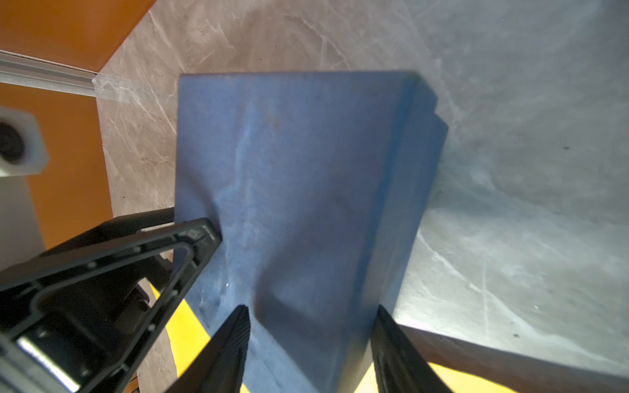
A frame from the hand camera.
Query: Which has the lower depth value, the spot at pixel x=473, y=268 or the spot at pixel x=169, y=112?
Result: spot at pixel x=473, y=268
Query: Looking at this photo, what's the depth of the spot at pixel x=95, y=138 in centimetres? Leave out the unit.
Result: 50.4
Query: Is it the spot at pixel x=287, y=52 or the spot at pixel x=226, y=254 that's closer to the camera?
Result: spot at pixel x=226, y=254
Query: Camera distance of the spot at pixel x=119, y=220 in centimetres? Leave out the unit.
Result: 15.1
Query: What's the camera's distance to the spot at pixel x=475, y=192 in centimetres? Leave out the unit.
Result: 11.1
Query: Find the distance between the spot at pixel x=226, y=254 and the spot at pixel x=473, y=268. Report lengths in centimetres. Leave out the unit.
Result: 12.7
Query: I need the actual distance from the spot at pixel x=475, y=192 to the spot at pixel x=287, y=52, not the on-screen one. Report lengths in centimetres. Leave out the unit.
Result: 15.3
